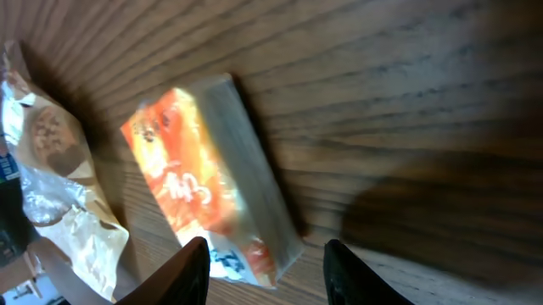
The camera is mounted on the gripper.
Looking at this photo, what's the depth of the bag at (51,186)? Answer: roughly 8.8 in
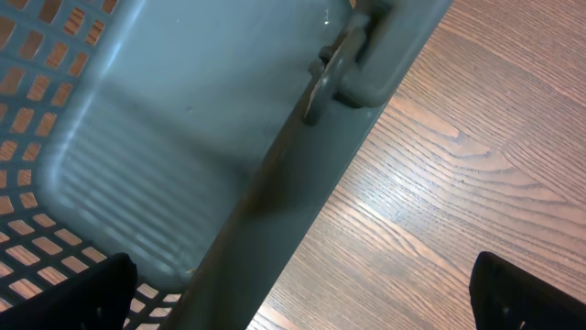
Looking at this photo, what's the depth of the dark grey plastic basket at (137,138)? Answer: roughly 13.0 in
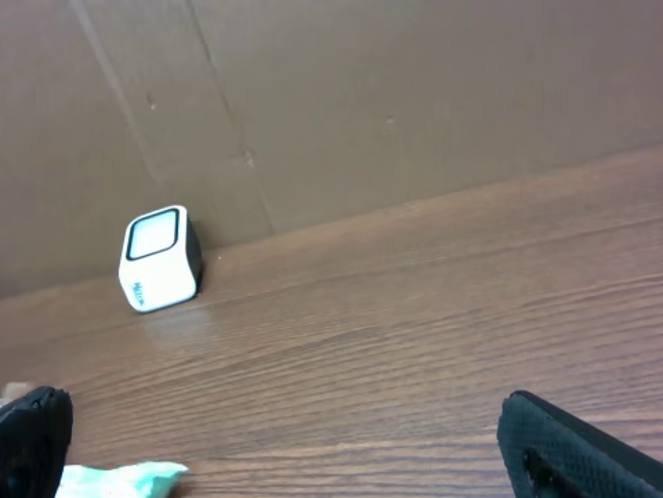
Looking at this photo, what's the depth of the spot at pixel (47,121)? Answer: roughly 23.4 in
